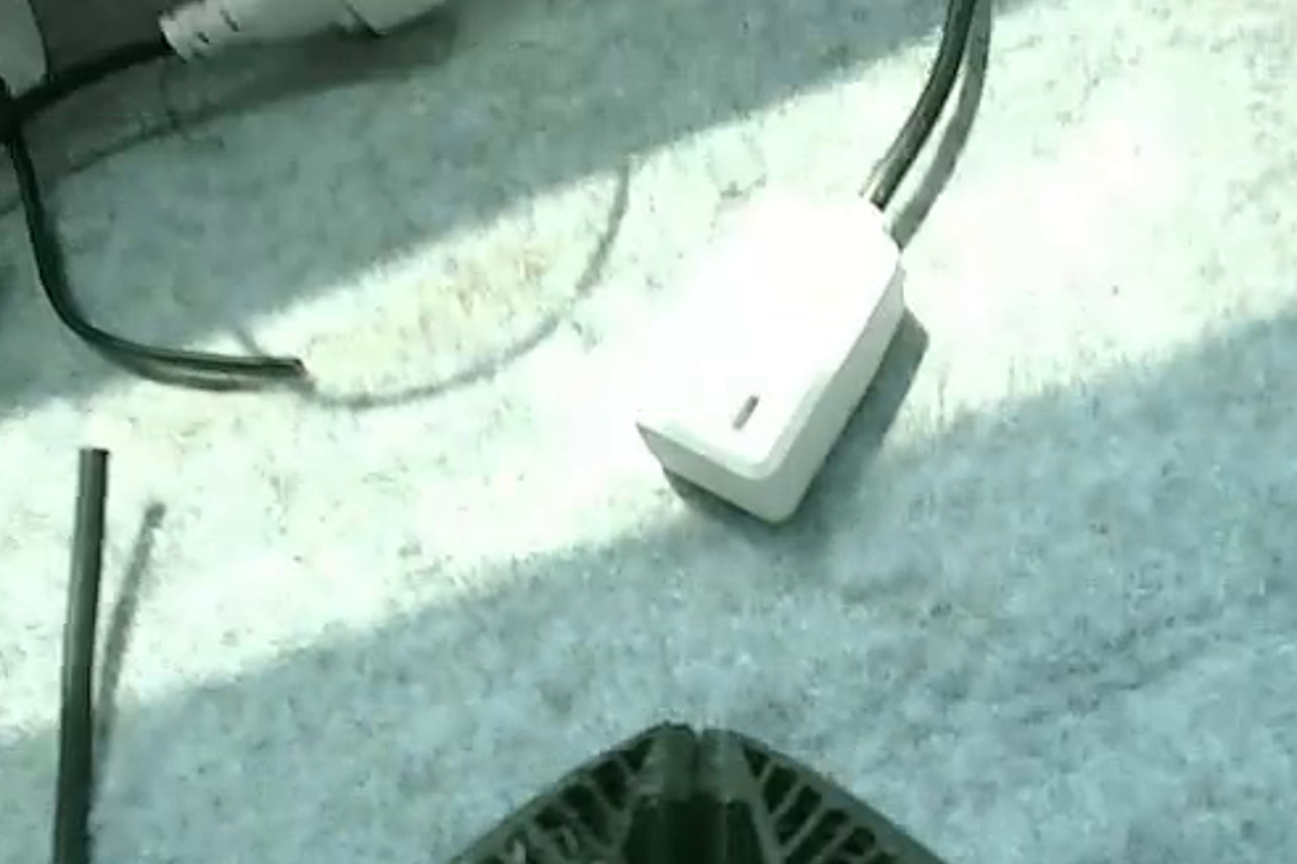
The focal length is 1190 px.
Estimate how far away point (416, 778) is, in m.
0.205
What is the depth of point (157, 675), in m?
0.225
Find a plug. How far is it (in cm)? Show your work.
Position in the image: (783, 321)
Edge pixels: (700, 485), (840, 204)
Span in the image = √((840 − 700)² + (485 − 204)²) = 314 px
True span ≈ 5.5 cm
Depth = focal length × true span ÷ span in the image = 1190 × 5.5 ÷ 314 = 20.8 cm
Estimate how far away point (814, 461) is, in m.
0.204
